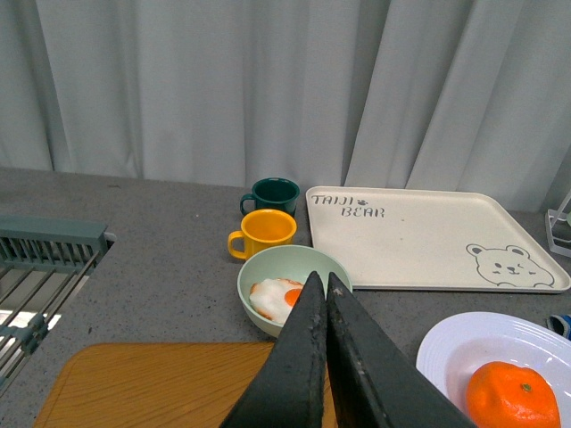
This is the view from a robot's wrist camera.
<question>How far is point (492, 383) from where the picture was taken?</question>
<answer>Estimated at 0.322 m.</answer>
<question>farther from camera: point (396, 27) or point (225, 144)?</question>
<answer>That's point (225, 144).</answer>
<question>how far away is point (499, 31) from the camera in this shot</question>
<answer>Maybe 0.530 m.</answer>
